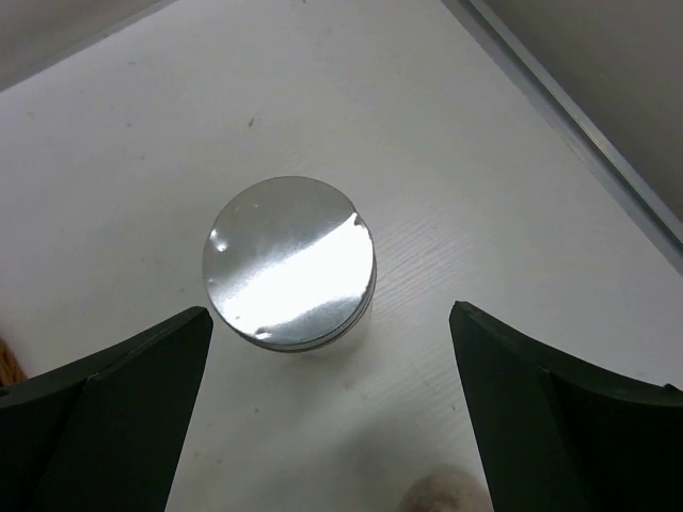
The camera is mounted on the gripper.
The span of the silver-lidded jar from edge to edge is 56mm.
